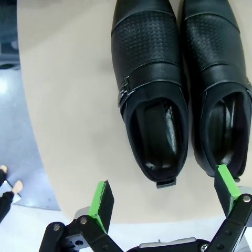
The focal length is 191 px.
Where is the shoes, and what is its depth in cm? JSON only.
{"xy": [150, 79], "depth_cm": 17.9}
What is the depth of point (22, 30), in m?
0.247
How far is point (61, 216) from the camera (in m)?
1.646
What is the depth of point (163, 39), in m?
0.191
